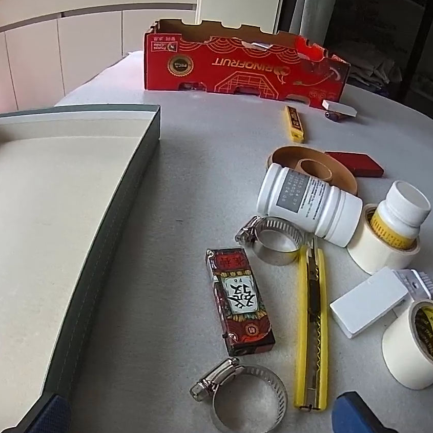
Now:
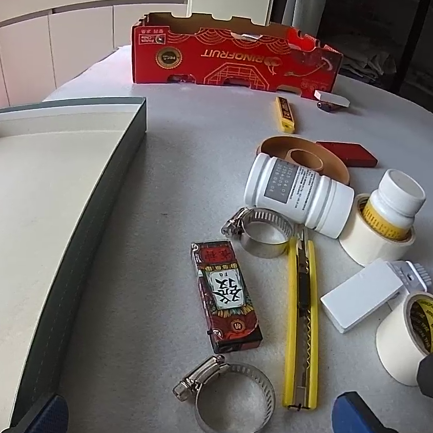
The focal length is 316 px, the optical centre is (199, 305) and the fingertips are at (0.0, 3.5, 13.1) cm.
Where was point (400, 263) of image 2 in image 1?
[406, 272]
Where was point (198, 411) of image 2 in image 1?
[214, 410]
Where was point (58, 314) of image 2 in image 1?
[79, 316]
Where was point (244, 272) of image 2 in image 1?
[257, 278]
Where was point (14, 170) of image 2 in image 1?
[28, 173]
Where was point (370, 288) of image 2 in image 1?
[377, 295]
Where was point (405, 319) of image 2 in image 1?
[410, 326]
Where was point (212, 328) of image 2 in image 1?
[228, 332]
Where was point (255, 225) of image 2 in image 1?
[267, 233]
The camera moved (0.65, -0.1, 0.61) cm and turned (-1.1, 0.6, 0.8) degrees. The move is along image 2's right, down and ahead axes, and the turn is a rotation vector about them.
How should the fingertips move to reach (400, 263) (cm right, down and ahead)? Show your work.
In image 1: (406, 272)
Lens distortion: too large to triangulate
Depth ≈ 17.9 cm
Right of the camera ≈ 13.5 cm
Down from the camera ≈ -2.8 cm
Offset = (right, down, depth) - fingertips = (13.5, -2.8, 17.9) - (0.0, 3.5, 13.1) = (13.5, -6.3, 4.8) cm
If I closed now, would that point be between the fingertips? no
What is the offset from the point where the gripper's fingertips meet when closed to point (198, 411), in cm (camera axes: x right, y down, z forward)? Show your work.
In image 1: (214, 410)
Lens distortion: small
Without the rotation = (214, 410) rotated by (1.1, -0.6, -0.8) degrees = (212, 403)
Shift in x = 212 - 198 = 14 px
Pixels from centre = 212 - 199 = 13 px
Depth = (focal length * move right - pixels from centre * move ahead) / shift = (316 * 0.65 - 13 * 0.61) / 14 = (205.4 - 7.93) / 14 = 197.47 / 14 = 14.1 cm
Right of the camera ≈ -0.1 cm
Down from the camera ≈ 4.9 cm
Offset = (right, down, depth) - fingertips = (-0.1, 4.9, 14.1) - (0.0, 3.5, 13.1) = (-0.1, 1.4, 1.0) cm
If I closed now, would that point be between the fingertips? maybe
